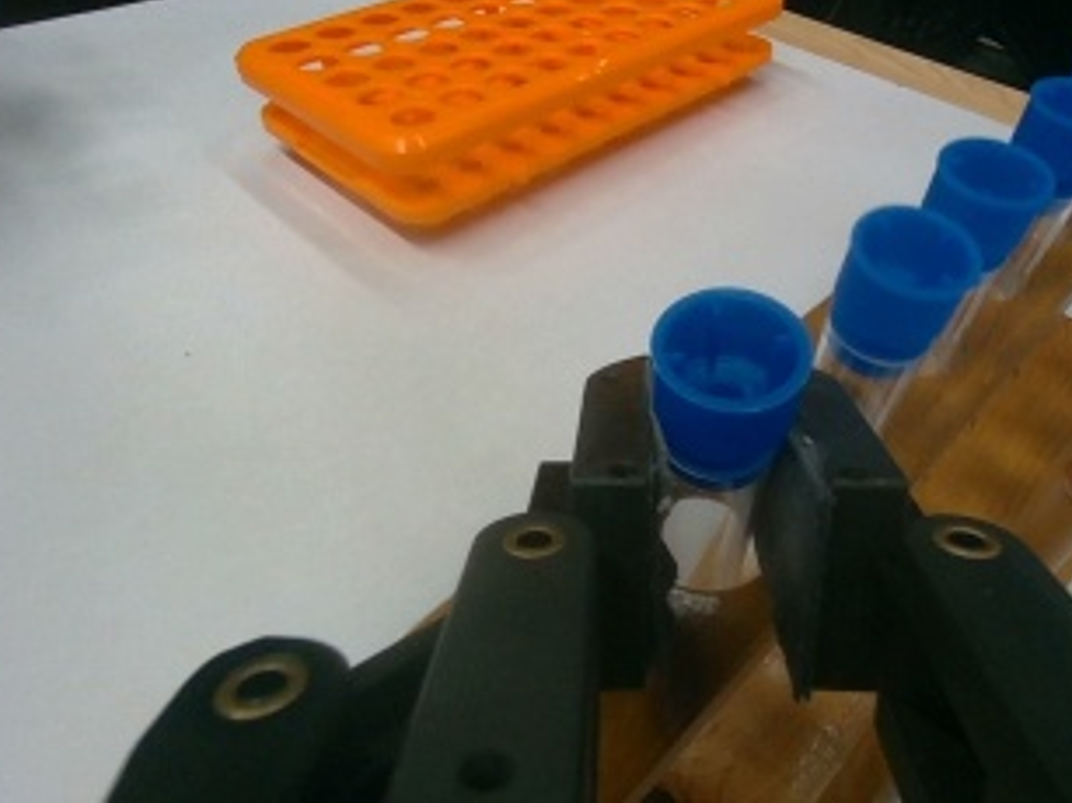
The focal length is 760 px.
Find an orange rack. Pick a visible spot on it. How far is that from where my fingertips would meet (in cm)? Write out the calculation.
Where the fingertips would meet: pixel (690, 427), depth ~ 11.2 cm
Orange rack: pixel (445, 92), depth ~ 29.7 cm
Forward = object depth - fingertip depth = 29.7 - 11.2 = 18.5 cm
Right of the fingertips ~ -8.2 cm
Down from the fingertips ~ -12.0 cm
Distance = sqrt(forward**2 + right**2 + down**2) = sqrt(18.5**2 + (-8.2)**2 + (-12.0)**2) = 23.5 cm
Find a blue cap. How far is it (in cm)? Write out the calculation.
Location: (731, 343)
Edge pixels: (731, 291), (731, 483)
Size in pixels = 483 - 291 = 192 px
True size ~ 2.1 cm
Distance = focal length * true size / size in pixels = 760 * 2.1 / 192 = 8.3 cm
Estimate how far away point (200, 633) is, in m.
0.186
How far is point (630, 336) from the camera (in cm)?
26.9
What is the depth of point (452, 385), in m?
0.249
